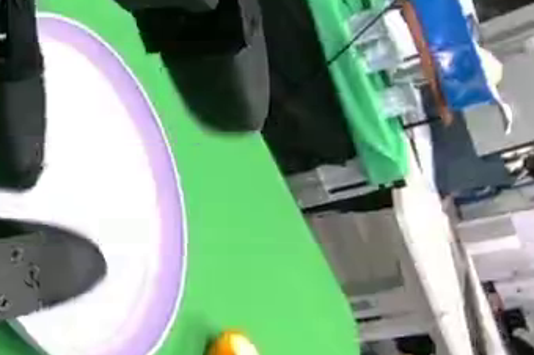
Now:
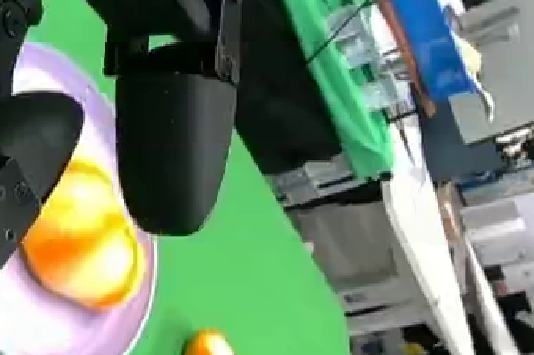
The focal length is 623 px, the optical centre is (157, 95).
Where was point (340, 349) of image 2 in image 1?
[351, 354]
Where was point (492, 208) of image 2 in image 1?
[488, 223]
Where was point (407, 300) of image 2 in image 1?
[410, 311]
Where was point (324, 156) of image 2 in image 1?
[338, 160]
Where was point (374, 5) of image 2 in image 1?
[396, 10]
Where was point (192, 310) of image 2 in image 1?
[216, 310]
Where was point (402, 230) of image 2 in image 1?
[412, 239]
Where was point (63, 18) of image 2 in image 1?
out of view
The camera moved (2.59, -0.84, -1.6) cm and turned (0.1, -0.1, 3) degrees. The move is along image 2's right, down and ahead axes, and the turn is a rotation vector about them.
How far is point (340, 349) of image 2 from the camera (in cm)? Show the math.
In image 1: (351, 354)
Lens distortion: small
Corrected for the turn = (351, 354) rotated by (-0.1, 0.1, -3) degrees = (366, 345)
Parallax in x = 366 - 340 = 26 px
Pixels from centre = 366 - 157 = 209 px
Depth = (focal length × move right - pixels from centre × move ahead) / parallax = (623 × 2.59 - 209 × (-1.6)) / 26 = (1613.57 - (-334.4)) / 26 = 1947.97 / 26 = 74.9 cm
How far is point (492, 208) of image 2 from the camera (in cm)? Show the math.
In image 1: (488, 223)
Lens distortion: small
Corrected for the turn = (488, 223) rotated by (-0.1, 0.1, -3) degrees = (496, 207)
Parallax in x = 496 - 492 = 4 px, too small to triangulate
Depth ≈ 423.2 cm
